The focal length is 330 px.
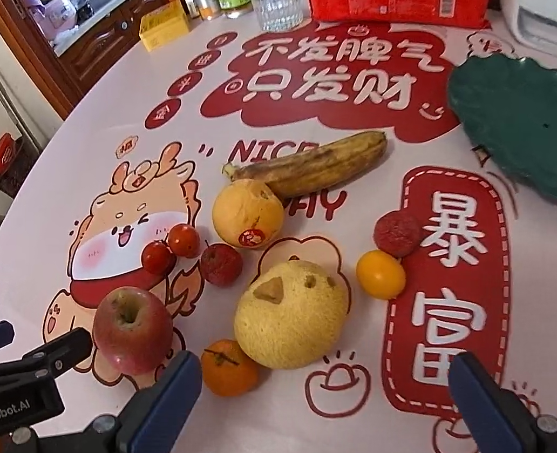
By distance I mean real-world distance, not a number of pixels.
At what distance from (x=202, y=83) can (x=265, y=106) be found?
0.451 ft

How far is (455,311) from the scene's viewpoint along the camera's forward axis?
0.675 feet

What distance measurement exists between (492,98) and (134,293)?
396 mm

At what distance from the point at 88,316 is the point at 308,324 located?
0.784 ft

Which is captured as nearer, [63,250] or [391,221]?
[391,221]

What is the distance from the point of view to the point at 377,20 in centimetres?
44.2

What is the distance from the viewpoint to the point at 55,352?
13.5 cm

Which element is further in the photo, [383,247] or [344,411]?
[383,247]

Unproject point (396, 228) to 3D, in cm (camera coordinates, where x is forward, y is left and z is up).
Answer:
(22.3, -8.3, -0.1)

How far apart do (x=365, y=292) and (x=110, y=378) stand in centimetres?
23.4

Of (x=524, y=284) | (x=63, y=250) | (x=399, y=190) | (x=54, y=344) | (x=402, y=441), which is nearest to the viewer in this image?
(x=54, y=344)

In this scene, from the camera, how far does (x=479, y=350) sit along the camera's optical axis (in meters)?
0.186

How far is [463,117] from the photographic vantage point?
267 millimetres

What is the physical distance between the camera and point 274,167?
0.271 metres

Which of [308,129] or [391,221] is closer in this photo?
[391,221]

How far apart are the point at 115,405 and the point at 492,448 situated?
0.922ft

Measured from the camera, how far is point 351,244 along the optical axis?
0.254 m

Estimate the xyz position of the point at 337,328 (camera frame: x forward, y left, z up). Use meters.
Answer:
(0.188, -0.035, -0.060)

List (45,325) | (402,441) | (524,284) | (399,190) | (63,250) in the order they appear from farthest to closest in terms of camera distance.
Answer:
(63,250) → (45,325) → (399,190) → (524,284) → (402,441)

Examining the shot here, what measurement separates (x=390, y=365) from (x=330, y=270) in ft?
0.279

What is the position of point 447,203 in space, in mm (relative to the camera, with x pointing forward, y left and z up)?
(251, -140, 22)

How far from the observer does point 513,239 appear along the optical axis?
220 millimetres

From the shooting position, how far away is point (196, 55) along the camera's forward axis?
509 mm
